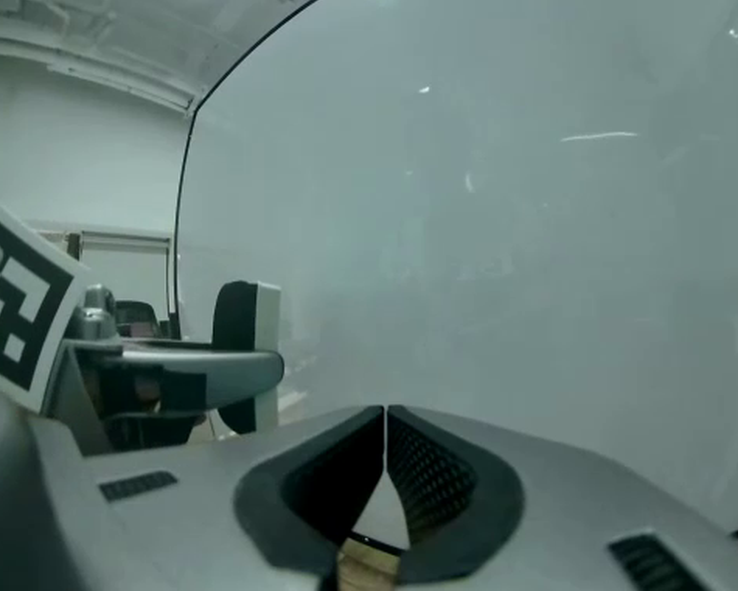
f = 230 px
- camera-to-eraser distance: 15.1 centimeters.
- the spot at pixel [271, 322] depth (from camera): 15.7 centimeters.
